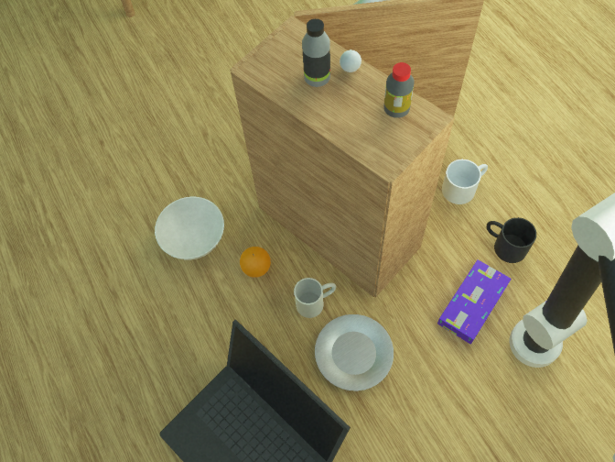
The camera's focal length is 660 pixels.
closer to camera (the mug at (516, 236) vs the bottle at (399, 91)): The bottle.
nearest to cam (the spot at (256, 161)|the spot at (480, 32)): The spot at (256, 161).
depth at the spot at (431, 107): 120 cm.
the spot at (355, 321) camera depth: 157 cm.
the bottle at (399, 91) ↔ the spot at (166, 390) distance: 87 cm.
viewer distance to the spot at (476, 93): 187 cm.
